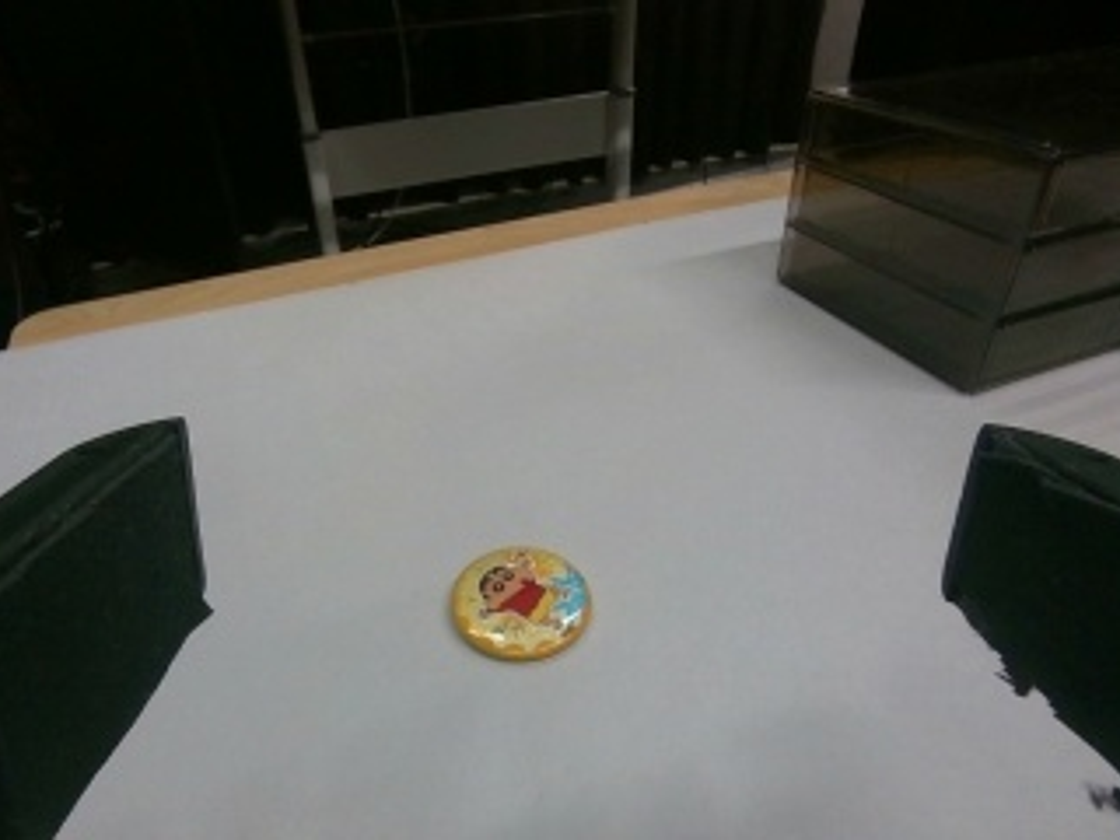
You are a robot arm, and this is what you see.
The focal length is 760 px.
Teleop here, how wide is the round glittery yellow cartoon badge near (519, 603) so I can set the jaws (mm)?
43mm.
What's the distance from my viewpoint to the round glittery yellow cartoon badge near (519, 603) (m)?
0.238m.
